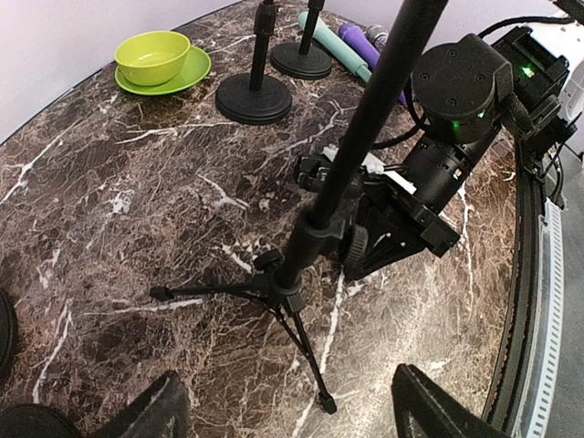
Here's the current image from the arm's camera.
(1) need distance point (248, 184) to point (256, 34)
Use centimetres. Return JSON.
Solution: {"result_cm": 18.3}
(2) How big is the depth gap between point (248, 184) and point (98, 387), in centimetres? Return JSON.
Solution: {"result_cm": 13.6}
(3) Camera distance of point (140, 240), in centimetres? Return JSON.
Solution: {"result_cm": 29.1}
